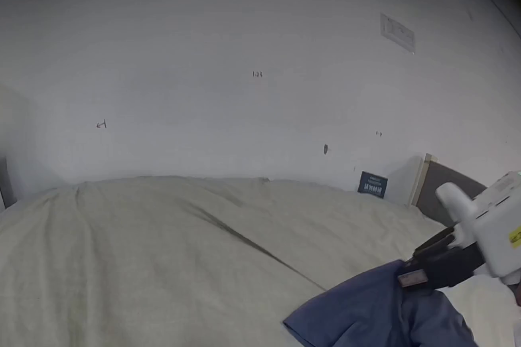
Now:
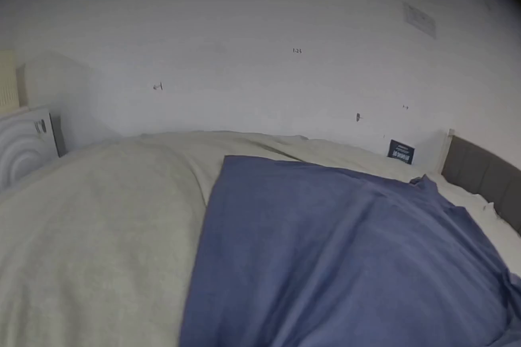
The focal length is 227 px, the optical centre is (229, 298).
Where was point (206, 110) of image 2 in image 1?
[153, 151]
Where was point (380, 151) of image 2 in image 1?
[350, 186]
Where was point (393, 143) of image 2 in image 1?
[365, 176]
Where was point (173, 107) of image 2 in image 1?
[118, 148]
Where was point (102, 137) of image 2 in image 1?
[47, 183]
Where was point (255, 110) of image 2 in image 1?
[208, 148]
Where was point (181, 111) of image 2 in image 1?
[126, 153]
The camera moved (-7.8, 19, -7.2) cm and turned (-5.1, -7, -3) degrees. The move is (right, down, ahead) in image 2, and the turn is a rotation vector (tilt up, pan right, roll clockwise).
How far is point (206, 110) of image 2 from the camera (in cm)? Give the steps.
In image 1: (153, 151)
Lens distortion: too large to triangulate
Depth by eye ≈ 83.6 cm
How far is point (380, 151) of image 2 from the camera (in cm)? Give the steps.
In image 1: (350, 186)
Lens distortion: too large to triangulate
Depth by eye ≈ 86.9 cm
